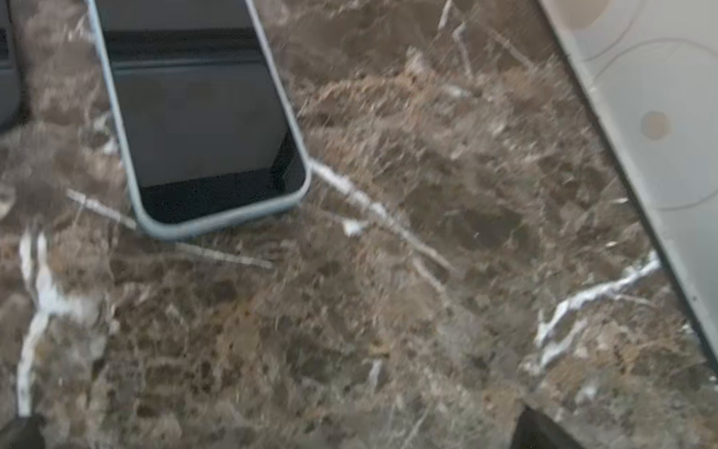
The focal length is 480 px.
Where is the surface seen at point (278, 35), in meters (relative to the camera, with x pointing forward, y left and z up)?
(0.229, 0.041, 0.089)

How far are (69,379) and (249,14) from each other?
161mm

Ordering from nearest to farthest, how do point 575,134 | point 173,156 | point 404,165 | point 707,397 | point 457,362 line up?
point 173,156 → point 457,362 → point 404,165 → point 707,397 → point 575,134

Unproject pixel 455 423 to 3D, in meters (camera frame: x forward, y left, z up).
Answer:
(0.202, -0.035, -0.070)

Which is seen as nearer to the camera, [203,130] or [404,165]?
[203,130]

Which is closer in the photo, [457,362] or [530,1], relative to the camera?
[457,362]

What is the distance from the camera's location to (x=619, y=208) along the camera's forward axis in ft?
0.900

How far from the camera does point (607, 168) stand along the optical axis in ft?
0.924

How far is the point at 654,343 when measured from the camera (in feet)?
0.830

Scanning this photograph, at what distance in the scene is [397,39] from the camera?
258mm

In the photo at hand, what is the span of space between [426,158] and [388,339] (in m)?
0.084

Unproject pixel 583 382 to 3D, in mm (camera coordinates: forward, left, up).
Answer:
(231, -92, -61)

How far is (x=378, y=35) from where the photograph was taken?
253 millimetres

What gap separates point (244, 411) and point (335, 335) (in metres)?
0.044

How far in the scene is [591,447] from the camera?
8.75 inches

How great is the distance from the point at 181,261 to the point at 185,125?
5.2 cm

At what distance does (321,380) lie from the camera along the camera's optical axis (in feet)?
0.612

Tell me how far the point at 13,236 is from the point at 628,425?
0.847 feet

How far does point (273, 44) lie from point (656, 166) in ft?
0.860

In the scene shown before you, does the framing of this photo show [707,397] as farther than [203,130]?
Yes

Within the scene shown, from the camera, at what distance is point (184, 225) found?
0.173 meters

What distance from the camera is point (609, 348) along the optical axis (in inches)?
9.51

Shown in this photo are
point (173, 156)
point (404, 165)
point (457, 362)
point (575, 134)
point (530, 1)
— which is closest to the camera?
point (173, 156)
